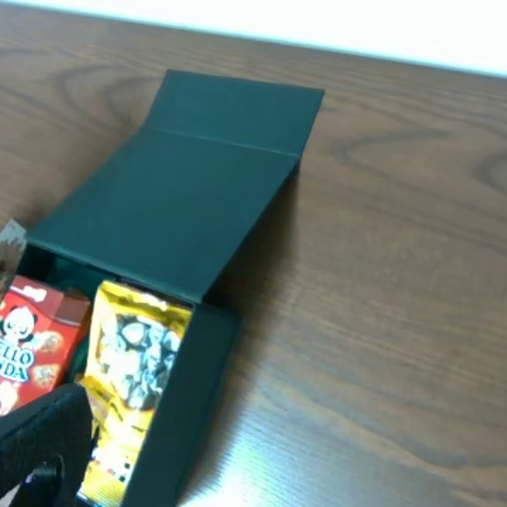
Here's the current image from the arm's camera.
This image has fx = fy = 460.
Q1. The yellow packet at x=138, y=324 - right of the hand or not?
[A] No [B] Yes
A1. [A]

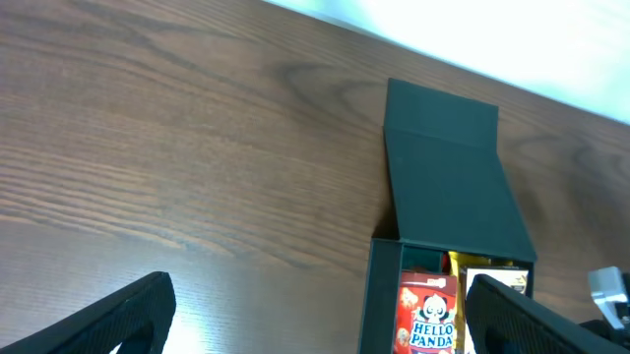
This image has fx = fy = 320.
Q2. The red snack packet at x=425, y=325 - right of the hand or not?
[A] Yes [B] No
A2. [A]

